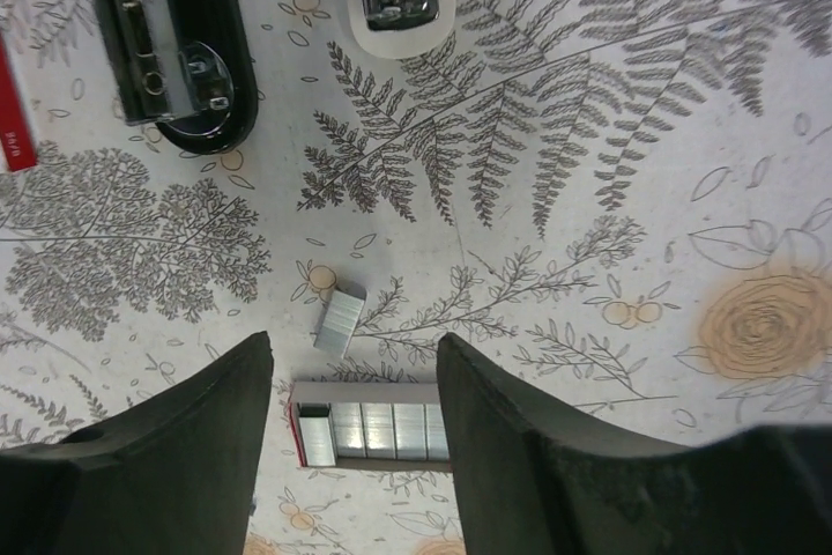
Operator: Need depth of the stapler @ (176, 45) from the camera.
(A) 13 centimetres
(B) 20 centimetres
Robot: A
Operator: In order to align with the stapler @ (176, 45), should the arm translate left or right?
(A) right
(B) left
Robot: B
